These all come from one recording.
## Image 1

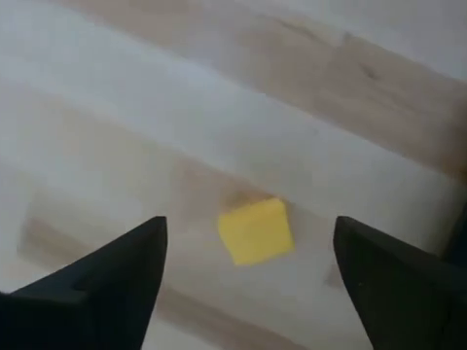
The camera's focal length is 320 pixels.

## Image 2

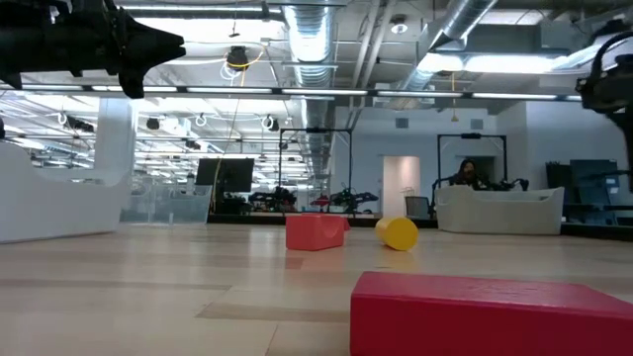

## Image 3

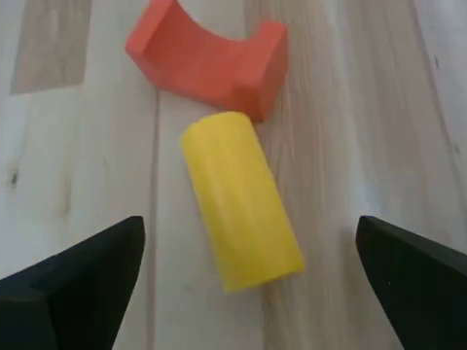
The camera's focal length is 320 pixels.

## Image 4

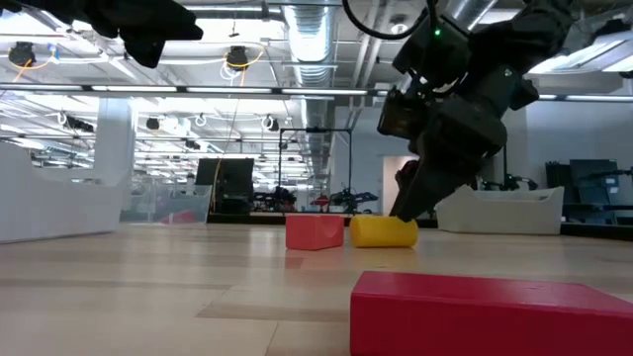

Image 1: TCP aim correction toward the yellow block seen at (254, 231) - right 0.5 cm and down 2.5 cm
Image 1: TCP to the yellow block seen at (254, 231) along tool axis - 4.3 cm
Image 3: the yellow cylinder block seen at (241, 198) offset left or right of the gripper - left 0.4 cm
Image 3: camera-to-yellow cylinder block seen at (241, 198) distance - 10.3 cm
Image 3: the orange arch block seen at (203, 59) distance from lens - 13.2 cm
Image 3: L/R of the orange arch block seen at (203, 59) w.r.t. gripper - left
